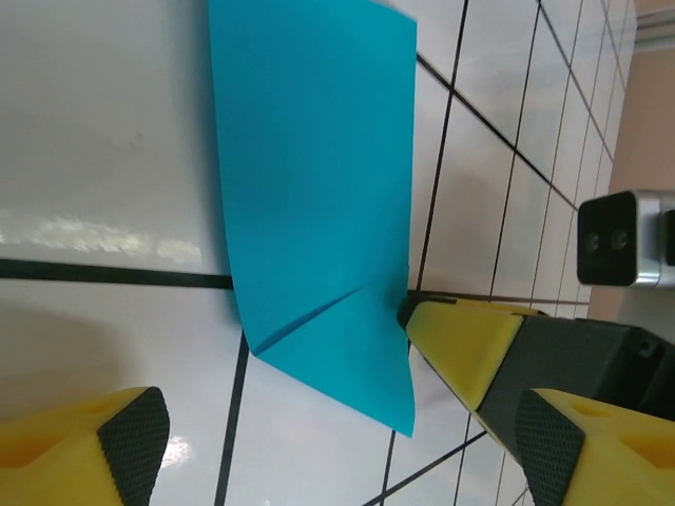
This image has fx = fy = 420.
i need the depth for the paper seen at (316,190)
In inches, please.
5.4 in
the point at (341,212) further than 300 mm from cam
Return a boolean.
False
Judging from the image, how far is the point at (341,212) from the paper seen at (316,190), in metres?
0.015 m
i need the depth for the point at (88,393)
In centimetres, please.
9.3 cm
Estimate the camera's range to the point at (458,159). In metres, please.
0.216 m
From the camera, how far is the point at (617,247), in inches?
7.0 in
